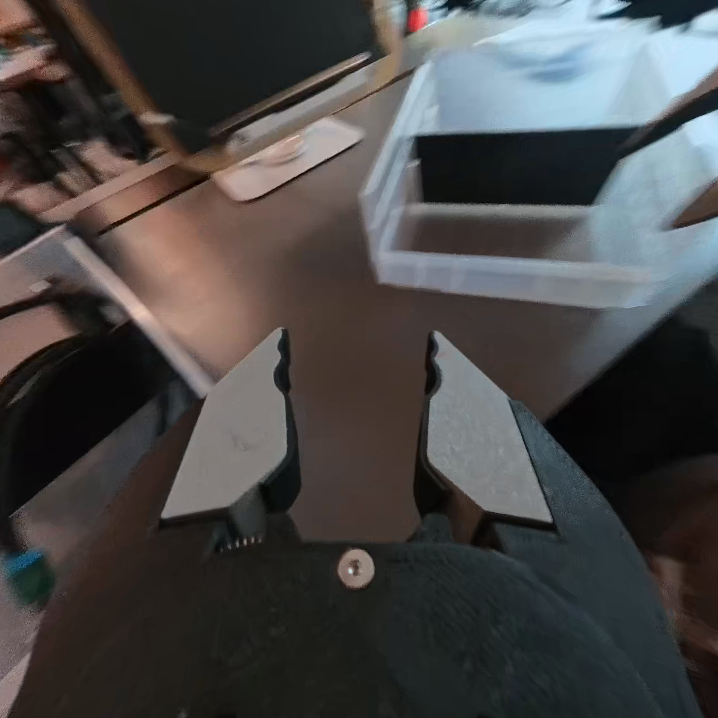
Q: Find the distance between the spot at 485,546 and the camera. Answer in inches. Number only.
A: 2.4
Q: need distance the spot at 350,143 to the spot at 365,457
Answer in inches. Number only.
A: 18.8
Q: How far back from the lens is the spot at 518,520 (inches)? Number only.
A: 2.4
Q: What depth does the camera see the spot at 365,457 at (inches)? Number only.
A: 9.0
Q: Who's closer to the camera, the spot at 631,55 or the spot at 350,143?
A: spot at 631,55
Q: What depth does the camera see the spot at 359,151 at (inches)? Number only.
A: 18.2
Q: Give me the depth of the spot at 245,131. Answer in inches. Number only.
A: 13.2
